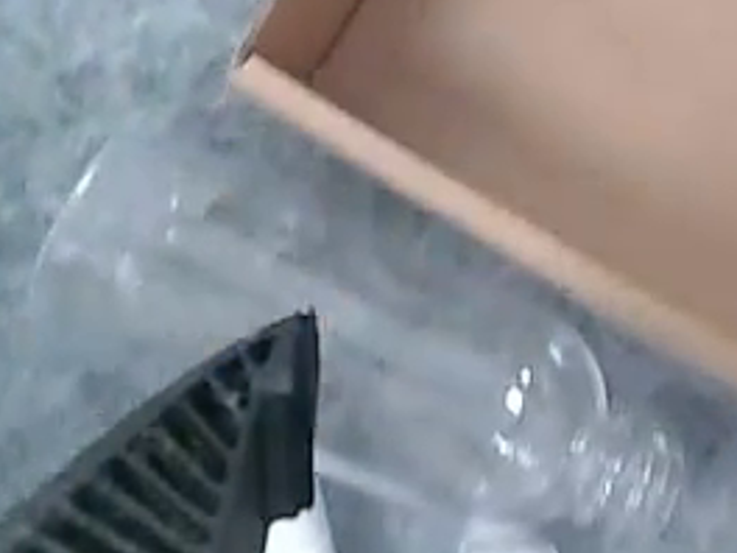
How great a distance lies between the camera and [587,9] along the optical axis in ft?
0.834

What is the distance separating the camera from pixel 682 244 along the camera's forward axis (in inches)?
9.70

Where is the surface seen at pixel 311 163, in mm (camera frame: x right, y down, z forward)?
(-11, -23, 252)

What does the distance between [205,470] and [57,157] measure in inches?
6.50

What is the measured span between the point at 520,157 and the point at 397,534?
0.252 feet

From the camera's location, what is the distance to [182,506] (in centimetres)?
10.7

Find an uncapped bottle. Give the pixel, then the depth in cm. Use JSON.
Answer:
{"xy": [344, 328], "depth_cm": 24.9}

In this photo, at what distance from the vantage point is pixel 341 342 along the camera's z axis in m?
0.248

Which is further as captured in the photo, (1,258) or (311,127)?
(1,258)

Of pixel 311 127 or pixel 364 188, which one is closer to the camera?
pixel 311 127

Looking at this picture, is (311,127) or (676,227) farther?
(676,227)

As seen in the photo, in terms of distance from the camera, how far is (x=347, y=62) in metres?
0.254

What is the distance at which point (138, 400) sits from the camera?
0.254 metres

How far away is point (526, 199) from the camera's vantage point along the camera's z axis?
0.249m

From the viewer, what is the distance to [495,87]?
252 mm

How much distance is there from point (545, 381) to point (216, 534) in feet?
0.490

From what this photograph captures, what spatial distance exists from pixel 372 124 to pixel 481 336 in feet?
0.156

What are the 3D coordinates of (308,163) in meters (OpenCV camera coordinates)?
(-0.012, -0.023, 0.252)
